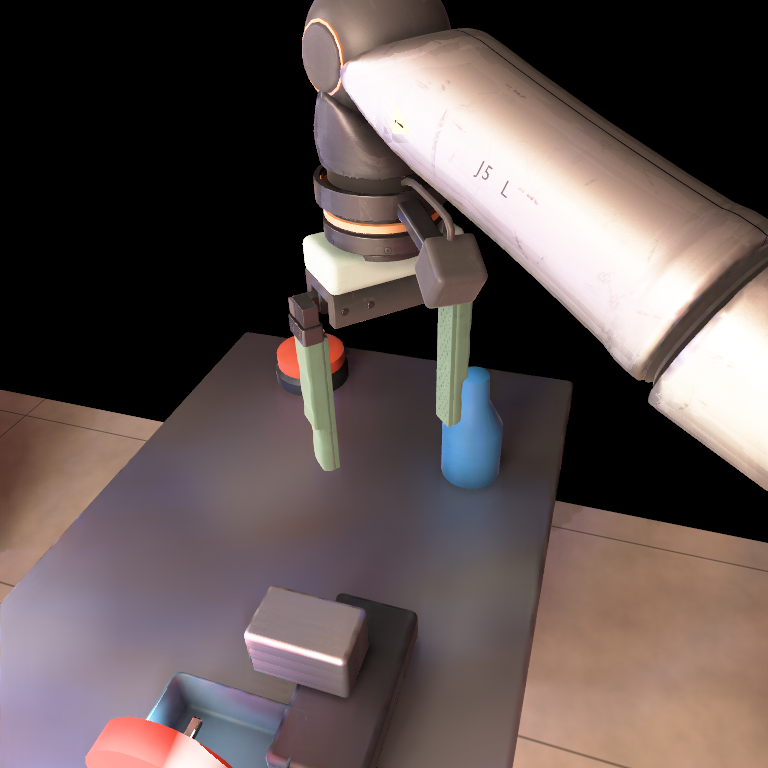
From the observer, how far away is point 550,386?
107.7 centimetres

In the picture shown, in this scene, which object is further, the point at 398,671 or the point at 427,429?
the point at 427,429

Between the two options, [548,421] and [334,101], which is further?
[548,421]

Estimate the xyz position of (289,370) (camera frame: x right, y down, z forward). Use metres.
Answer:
(-0.151, -0.022, 1.063)

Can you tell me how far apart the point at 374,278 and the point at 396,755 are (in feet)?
1.598

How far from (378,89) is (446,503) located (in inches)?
26.47

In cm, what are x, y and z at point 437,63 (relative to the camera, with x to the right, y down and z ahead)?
(2.1, -12.3, 25.6)

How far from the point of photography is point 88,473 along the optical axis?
208.6cm

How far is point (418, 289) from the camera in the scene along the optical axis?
0.368 m

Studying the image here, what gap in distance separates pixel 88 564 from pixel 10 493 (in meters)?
1.439

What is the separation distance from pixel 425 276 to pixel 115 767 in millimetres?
418

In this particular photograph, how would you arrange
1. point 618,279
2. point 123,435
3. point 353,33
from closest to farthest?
point 618,279, point 353,33, point 123,435

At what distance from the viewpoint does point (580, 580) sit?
1704 mm

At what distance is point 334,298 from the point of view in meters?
0.346

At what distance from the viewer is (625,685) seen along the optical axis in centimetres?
147.7

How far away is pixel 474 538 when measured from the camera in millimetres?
829

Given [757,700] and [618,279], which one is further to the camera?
[757,700]

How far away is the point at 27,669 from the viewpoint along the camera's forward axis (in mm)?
706

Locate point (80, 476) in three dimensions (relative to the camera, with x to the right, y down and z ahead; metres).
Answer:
(-0.944, 0.288, 2.076)

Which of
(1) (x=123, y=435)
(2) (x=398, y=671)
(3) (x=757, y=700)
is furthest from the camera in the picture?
(1) (x=123, y=435)

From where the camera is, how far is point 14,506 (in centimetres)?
198.1

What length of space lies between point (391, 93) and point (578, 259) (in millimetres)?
105

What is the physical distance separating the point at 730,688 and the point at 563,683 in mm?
361
